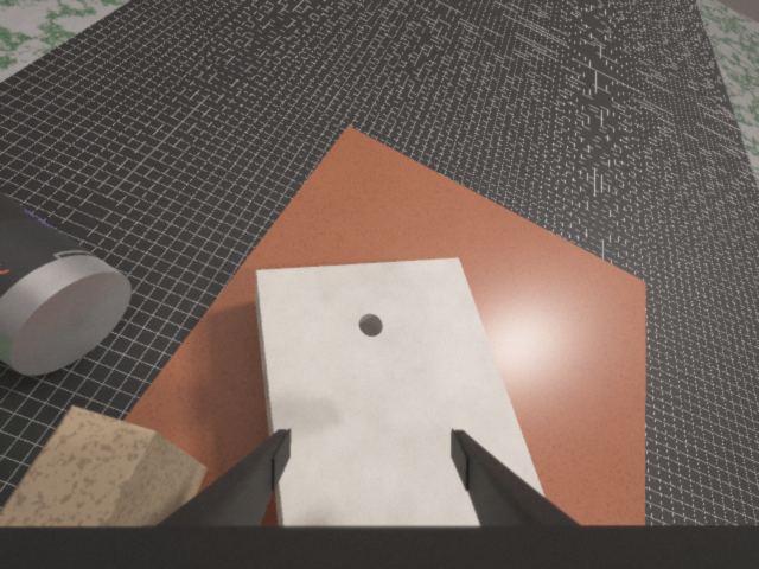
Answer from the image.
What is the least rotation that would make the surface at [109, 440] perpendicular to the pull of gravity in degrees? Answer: 0°
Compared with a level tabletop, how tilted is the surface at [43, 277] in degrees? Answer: 7°
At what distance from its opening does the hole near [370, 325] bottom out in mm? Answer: 16 millimeters
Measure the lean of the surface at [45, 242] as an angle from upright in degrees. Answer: 53°
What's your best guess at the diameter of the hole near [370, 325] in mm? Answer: 14 millimeters
